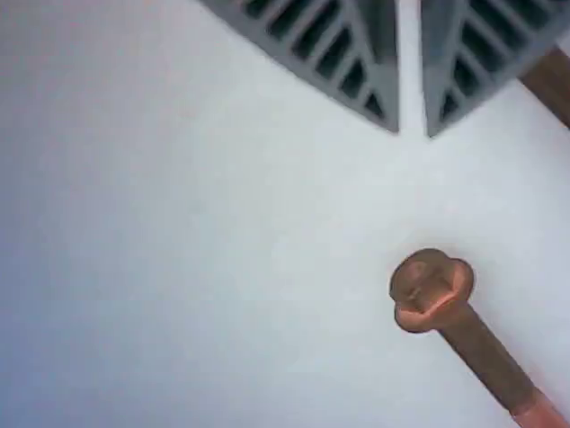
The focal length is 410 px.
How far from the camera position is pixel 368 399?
0.618 feet

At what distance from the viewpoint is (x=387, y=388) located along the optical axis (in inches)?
7.58

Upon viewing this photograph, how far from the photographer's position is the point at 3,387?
173 millimetres

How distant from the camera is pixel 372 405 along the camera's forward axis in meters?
0.19

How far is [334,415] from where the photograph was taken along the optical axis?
0.598ft

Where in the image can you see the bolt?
(434,289)
